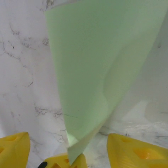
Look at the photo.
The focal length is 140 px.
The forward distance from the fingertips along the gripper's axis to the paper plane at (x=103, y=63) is 3 centimeters.
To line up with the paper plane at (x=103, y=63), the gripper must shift right.
